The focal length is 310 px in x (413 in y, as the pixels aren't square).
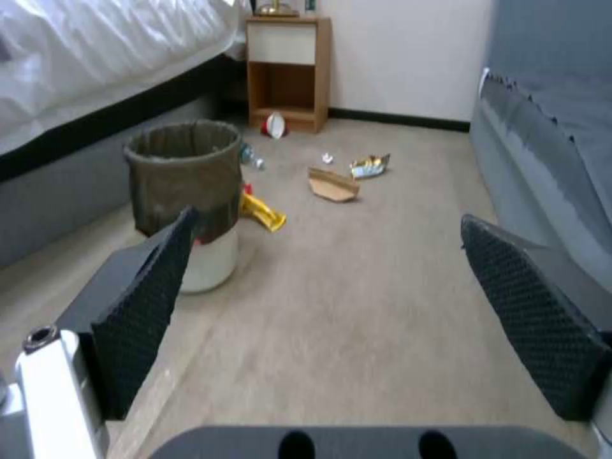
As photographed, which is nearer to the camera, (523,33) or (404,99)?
(523,33)

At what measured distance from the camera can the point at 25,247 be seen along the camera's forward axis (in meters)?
0.817

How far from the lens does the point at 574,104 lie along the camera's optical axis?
0.801 metres

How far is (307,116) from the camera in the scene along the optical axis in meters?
1.652

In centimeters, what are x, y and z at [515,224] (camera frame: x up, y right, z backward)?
(0.7, 56.6, -84.1)

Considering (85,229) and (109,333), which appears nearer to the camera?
(109,333)

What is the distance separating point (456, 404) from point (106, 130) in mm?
1079

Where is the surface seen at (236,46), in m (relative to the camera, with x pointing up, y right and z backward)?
(0.676, -0.352, -1.530)

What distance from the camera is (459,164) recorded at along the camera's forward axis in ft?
4.514

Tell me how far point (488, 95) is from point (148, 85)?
1.247 m

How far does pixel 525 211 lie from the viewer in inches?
30.30

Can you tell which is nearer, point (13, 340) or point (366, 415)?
point (366, 415)

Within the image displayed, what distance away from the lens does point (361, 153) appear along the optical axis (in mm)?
1446

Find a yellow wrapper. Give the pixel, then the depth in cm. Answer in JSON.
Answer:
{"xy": [262, 213], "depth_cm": 96.2}

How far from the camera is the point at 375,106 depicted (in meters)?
1.798

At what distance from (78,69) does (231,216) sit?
521 mm

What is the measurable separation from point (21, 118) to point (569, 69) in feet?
6.182

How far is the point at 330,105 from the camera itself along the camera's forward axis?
1.864 meters
